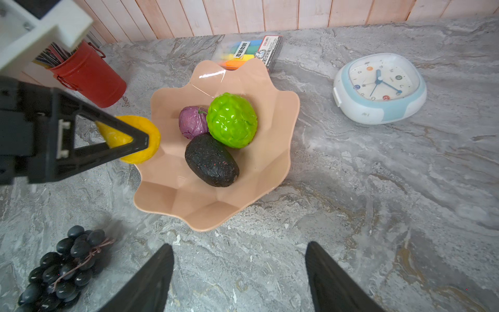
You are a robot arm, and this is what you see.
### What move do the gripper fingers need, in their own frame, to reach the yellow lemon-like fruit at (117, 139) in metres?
Head 0.118 metres left, 0.020 metres up and 0.102 metres forward.

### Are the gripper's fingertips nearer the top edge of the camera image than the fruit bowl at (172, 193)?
No.

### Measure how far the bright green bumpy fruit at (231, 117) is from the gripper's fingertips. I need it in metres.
Something like 0.163 metres.

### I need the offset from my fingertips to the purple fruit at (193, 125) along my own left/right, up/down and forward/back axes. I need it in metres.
0.063 metres left, 0.004 metres up and 0.191 metres forward, relative to the hand.

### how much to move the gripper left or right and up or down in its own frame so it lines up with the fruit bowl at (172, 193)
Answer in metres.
The in-plane displacement from the gripper axis to the fruit bowl at (172, 193) amounts to 0.088 metres left and 0.070 metres down.

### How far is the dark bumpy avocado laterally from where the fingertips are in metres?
0.030 metres left to line up with the dark bumpy avocado.

